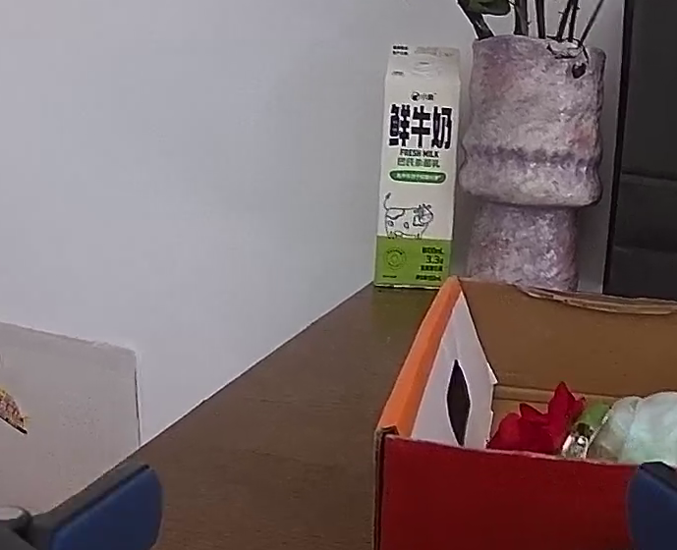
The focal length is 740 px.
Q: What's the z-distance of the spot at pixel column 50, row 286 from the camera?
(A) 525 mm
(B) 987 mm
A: B
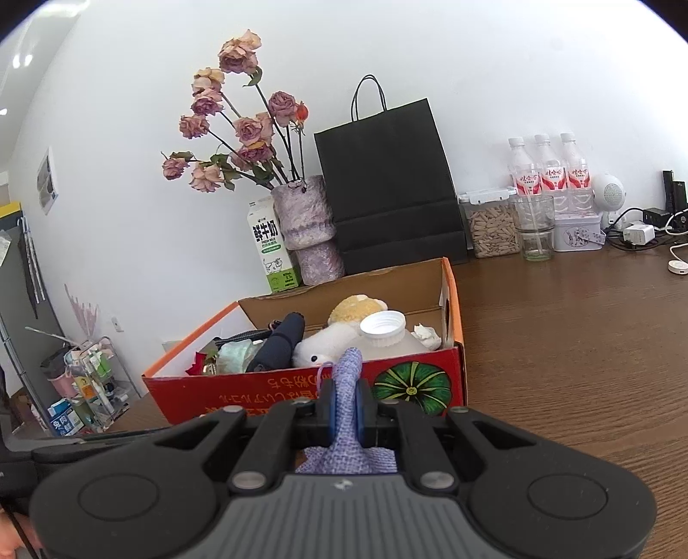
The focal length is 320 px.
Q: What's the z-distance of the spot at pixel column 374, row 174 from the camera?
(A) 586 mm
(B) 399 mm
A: A
